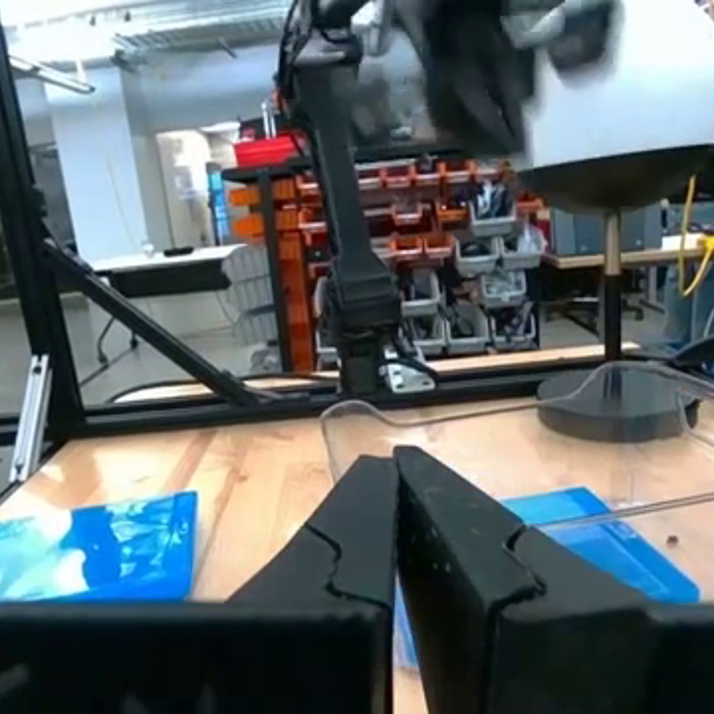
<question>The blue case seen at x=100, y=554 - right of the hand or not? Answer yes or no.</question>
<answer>No.</answer>
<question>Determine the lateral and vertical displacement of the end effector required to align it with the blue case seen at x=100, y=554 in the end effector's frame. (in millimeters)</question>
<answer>The alignment correction needed for the blue case seen at x=100, y=554 in the gripper's own frame is 175 mm left and 231 mm down.</answer>
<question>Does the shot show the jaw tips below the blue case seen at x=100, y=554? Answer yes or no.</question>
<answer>No.</answer>
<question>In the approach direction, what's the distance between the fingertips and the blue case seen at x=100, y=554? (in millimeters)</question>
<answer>The forward distance from the fingertips along the approach axis to the blue case seen at x=100, y=554 is 278 mm.</answer>
